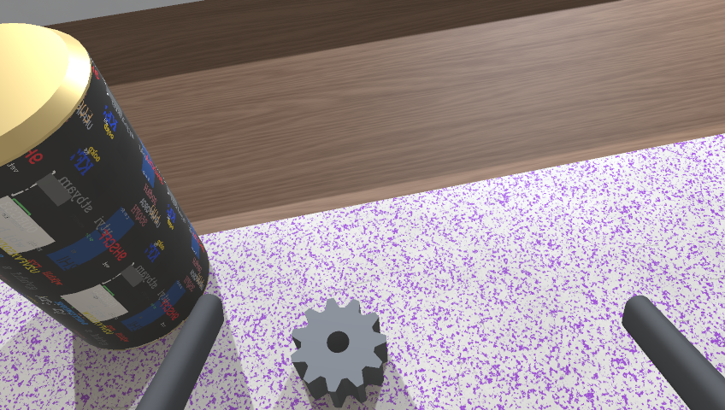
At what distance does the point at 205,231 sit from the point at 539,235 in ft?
0.543

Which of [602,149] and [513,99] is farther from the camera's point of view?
[513,99]

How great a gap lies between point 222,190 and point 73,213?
4.81 inches

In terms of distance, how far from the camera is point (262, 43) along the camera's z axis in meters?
0.347

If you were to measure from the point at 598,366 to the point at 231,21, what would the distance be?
31.8 centimetres

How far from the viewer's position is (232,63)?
33.6 cm

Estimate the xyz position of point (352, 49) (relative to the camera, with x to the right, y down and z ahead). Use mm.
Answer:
(-7, -104, 337)

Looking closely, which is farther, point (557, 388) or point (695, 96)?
point (695, 96)

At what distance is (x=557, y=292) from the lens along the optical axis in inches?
8.83

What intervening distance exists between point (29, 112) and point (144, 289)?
0.270ft

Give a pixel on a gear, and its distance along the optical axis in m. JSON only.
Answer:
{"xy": [346, 363], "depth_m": 0.189}

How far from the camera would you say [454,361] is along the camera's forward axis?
0.209 metres

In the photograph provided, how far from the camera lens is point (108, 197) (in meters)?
0.159

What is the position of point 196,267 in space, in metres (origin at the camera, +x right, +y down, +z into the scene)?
(-0.072, 0.027, 0.220)

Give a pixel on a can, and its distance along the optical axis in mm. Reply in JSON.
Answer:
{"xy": [86, 202], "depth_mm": 152}

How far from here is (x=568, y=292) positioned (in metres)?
0.224

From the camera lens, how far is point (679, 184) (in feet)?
0.835

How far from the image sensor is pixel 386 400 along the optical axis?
0.662 ft
